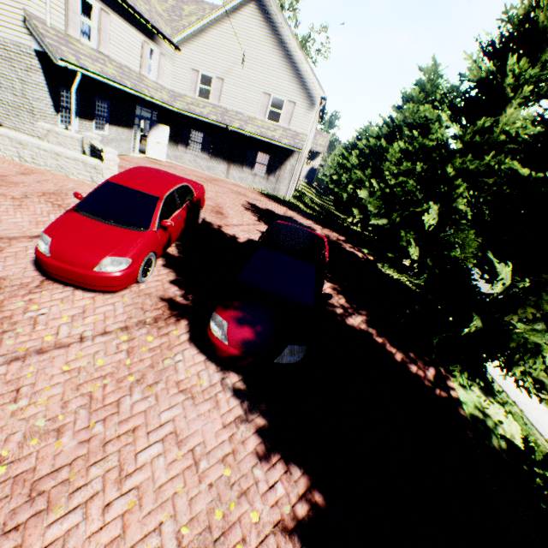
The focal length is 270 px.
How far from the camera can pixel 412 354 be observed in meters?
6.59

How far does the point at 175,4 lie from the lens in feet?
65.7

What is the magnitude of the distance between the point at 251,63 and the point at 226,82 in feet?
6.46

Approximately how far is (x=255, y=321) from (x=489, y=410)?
5.47 m

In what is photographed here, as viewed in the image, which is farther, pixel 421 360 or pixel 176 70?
pixel 176 70

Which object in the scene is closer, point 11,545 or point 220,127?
point 11,545

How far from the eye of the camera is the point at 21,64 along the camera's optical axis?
10.2 meters

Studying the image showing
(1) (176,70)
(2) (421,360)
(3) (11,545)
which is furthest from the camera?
(1) (176,70)

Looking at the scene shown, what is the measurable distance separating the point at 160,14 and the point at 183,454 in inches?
986

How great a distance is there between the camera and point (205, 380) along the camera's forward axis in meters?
4.57

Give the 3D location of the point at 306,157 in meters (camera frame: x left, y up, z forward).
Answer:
(-3.53, 12.44, 29.38)

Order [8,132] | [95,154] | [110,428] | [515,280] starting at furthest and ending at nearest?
[95,154]
[8,132]
[515,280]
[110,428]

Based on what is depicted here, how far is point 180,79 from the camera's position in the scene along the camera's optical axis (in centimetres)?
1850

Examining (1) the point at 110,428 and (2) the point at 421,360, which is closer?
(1) the point at 110,428

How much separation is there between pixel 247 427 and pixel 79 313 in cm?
363

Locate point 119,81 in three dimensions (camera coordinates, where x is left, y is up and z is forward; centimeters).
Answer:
(722, 898, 1280)

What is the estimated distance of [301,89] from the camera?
700 inches

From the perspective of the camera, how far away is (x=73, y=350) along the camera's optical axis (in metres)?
4.37

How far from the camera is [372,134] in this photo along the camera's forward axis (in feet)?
96.0

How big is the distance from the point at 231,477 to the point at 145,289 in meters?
3.96

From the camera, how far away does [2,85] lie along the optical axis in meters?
10.6

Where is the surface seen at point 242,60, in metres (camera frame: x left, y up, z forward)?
(1.99, 13.62, 17.47)

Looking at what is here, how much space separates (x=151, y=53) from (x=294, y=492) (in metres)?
22.1
